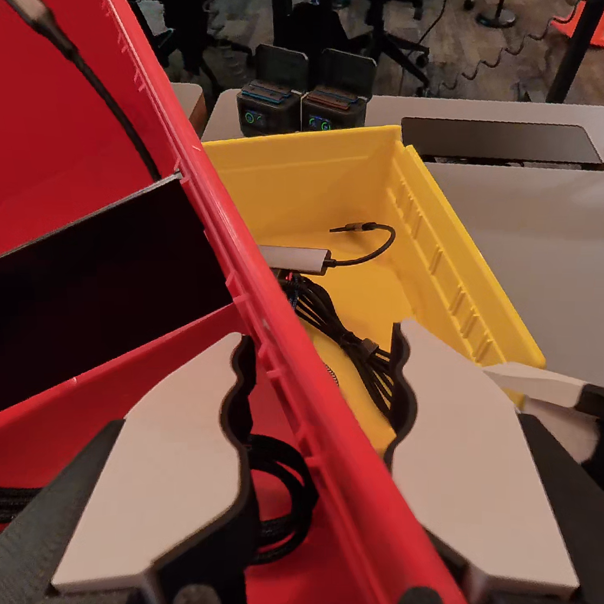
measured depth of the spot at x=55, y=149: 28.4 centimetres
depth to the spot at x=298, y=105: 59.2 centimetres
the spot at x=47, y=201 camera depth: 28.6 centimetres
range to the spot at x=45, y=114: 27.0 centimetres
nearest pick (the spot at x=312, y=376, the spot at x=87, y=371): The spot at x=312, y=376
